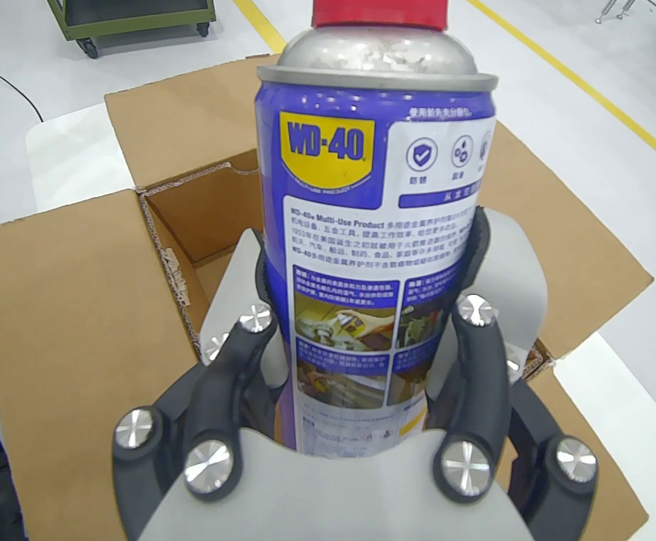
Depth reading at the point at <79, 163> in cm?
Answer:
50.8 cm
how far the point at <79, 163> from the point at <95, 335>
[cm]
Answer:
39.7 cm
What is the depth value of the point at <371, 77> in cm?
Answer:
6.2 cm
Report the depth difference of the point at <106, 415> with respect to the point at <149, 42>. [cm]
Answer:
-135.2 cm
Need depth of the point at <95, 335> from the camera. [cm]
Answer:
24.7 cm
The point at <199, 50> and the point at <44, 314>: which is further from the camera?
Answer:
the point at <199, 50>
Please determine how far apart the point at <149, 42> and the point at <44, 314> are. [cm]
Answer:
189.7 cm
